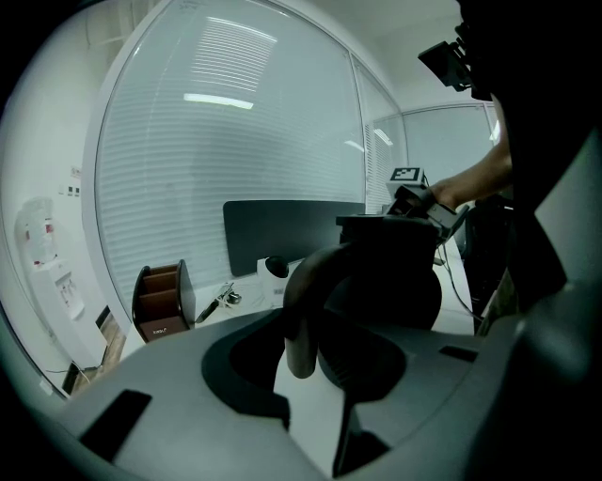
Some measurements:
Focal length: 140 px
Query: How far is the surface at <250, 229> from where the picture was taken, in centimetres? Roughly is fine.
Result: Roughly 43 cm from the viewpoint.
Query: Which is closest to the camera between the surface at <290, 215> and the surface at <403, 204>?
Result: The surface at <403, 204> is closer to the camera.
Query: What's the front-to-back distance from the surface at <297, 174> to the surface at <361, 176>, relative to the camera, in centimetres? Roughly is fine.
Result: The gap is 28 cm.
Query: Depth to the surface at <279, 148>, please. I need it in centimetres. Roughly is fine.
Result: Roughly 48 cm from the viewpoint.
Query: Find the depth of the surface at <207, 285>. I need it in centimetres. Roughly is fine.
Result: I'd say 40 cm.
